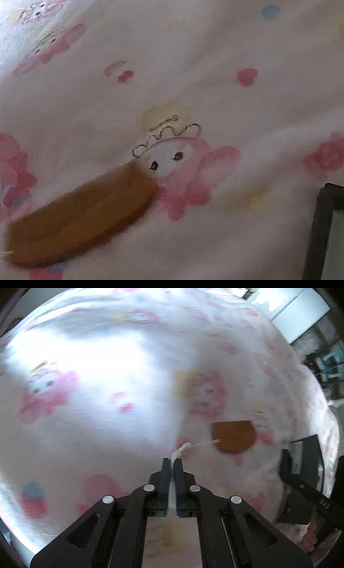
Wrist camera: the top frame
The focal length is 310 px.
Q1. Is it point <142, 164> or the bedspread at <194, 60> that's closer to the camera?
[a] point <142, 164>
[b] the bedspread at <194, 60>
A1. a

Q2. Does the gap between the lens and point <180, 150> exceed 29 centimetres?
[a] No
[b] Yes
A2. a

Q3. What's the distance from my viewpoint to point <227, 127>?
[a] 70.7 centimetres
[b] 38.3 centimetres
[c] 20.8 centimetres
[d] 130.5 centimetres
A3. c

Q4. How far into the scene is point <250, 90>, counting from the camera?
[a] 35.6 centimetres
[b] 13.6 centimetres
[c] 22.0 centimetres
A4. c

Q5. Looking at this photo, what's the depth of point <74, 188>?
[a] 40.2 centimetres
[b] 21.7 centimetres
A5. b

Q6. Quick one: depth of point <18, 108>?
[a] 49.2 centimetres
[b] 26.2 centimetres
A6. b

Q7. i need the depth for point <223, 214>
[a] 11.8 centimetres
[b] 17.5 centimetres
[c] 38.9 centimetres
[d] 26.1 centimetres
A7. b

